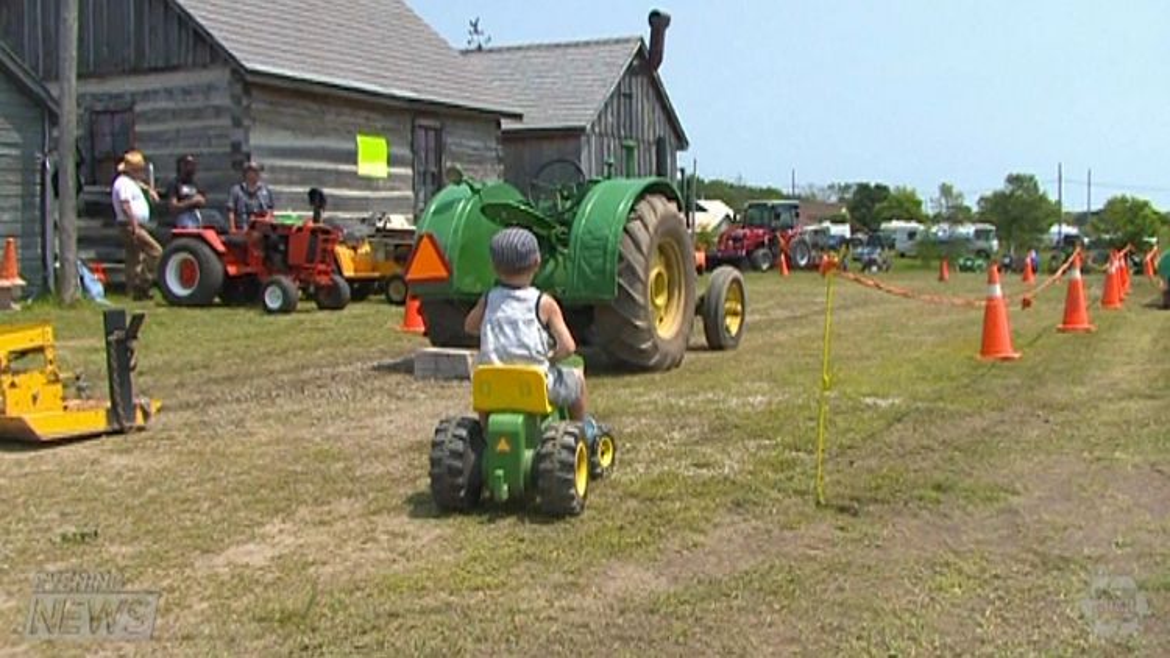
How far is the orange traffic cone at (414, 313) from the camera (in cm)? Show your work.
Endpoints: (411, 296), (412, 333)
Real size ≈ 36.7 cm
Size in pixels = √((412 - 411)² + (333 - 296)²) = 37 px
Focal length ≈ 1280 px
Distance = focal length × real size / size in pixels = 1280 × 36.7 / 37 = 1269.6 cm
